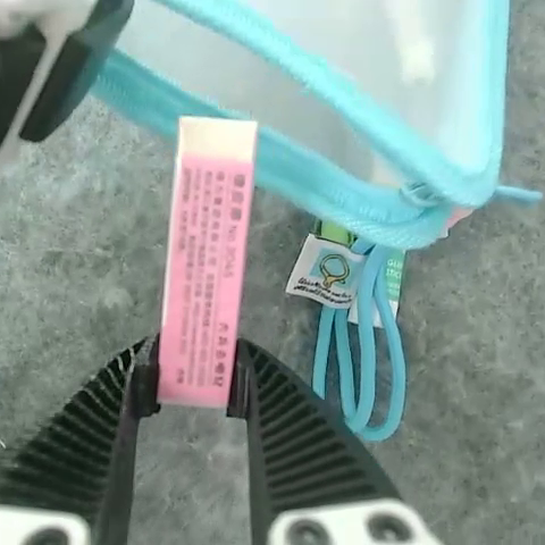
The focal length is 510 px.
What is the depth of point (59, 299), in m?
0.223
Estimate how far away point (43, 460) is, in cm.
8.9
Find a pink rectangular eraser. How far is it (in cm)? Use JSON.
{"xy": [214, 181], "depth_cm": 11.7}
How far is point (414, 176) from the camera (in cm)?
12.4
